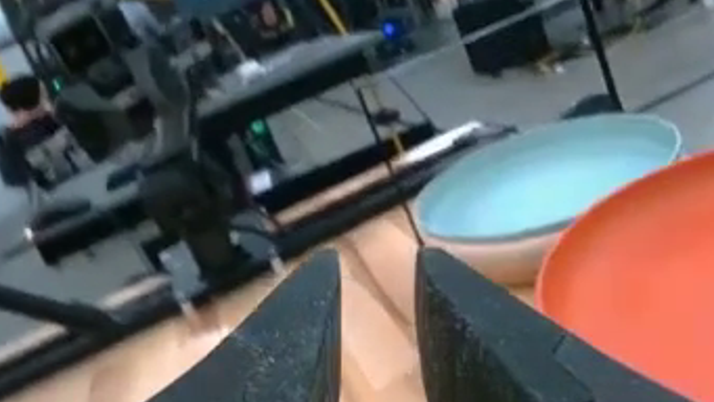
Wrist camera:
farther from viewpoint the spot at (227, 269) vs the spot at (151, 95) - The spot at (227, 269).
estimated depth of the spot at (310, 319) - 3.2 in.
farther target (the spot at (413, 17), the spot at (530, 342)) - The spot at (413, 17).
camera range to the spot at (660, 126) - 20.1 in.
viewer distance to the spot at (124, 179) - 48.2 in.
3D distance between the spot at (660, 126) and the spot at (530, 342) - 19.1 in.
